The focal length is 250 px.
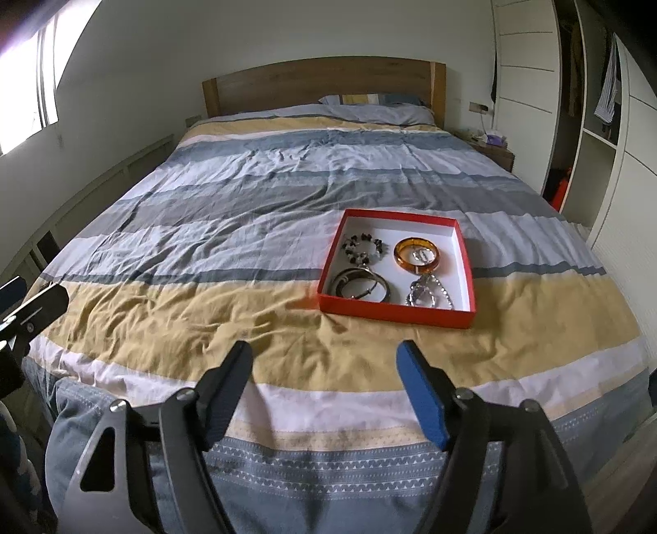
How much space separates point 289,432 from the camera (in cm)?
21.2

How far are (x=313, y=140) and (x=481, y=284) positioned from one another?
0.974 meters

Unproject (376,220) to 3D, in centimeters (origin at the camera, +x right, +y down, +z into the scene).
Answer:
(9.3, -10.2, 44.5)

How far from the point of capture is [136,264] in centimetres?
42.9

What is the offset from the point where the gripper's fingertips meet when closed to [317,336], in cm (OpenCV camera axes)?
(-1.0, 3.7, 17.4)

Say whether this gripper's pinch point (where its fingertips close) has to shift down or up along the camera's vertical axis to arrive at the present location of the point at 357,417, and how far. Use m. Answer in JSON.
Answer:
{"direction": "down", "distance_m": 0.101}

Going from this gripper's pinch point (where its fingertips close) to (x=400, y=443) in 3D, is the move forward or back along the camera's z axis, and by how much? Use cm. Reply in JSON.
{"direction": "forward", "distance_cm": 5.8}

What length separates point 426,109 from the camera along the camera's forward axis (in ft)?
4.308

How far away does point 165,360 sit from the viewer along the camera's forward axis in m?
0.265

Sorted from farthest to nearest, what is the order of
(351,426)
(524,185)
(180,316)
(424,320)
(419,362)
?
(524,185), (180,316), (424,320), (351,426), (419,362)

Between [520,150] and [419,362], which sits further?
[520,150]

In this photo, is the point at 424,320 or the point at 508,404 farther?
the point at 424,320

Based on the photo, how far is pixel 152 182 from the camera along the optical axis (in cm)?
85.7

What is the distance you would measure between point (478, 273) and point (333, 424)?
1.030 ft

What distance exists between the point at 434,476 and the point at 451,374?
12.0cm

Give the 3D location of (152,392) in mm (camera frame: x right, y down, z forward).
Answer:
(-201, 136, 220)

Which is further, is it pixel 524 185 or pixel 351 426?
pixel 524 185

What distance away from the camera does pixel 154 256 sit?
0.443 m

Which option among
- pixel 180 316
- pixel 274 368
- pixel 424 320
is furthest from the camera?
pixel 180 316

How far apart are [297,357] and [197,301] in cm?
18.5

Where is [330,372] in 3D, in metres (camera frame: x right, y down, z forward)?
(0.006, 0.106, 0.264)

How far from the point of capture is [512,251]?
14.74 inches

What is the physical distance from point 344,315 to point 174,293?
28.2 cm

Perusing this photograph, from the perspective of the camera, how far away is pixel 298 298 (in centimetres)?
34.2

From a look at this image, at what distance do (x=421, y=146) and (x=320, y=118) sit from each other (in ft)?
2.314

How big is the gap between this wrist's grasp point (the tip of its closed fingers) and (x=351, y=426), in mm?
138

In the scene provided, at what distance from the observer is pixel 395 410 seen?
221mm
